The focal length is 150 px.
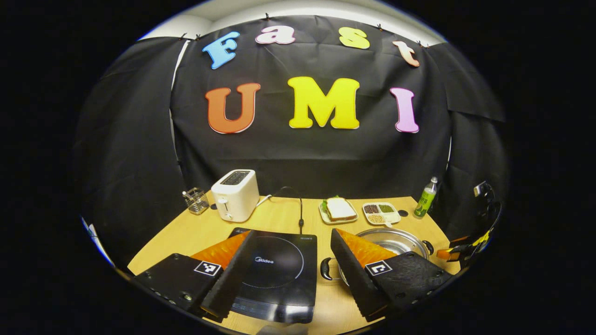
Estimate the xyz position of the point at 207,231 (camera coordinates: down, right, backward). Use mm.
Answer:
(244, -310, -409)

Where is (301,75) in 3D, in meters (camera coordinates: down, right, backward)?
(-0.508, 0.023, -0.570)

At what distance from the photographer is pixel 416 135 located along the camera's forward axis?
59.4cm

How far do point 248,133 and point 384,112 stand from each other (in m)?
0.675

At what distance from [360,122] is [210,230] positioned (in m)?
0.806

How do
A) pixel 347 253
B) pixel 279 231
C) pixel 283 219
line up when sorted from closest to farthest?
pixel 347 253 → pixel 279 231 → pixel 283 219

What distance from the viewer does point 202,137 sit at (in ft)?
2.113

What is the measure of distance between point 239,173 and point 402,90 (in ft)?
3.073

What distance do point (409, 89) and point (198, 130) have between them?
3.879 feet

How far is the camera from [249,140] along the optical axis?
0.664m

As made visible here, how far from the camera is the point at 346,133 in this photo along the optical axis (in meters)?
0.643

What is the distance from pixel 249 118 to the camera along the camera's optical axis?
63.6cm

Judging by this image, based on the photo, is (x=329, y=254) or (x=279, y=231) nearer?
(x=329, y=254)

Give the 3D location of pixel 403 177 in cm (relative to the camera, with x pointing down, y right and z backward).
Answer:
(4.8, 59.4, -67.4)

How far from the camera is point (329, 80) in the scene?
57.5cm

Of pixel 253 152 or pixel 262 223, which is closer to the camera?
pixel 262 223

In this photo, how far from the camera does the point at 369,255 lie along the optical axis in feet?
0.283

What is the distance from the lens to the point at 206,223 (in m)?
0.450

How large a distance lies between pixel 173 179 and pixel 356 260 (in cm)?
90.1

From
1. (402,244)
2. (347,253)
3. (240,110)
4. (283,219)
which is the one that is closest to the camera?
(347,253)

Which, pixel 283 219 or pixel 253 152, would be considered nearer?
pixel 283 219

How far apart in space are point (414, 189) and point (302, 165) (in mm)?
678

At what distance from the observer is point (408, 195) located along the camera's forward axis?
692 millimetres
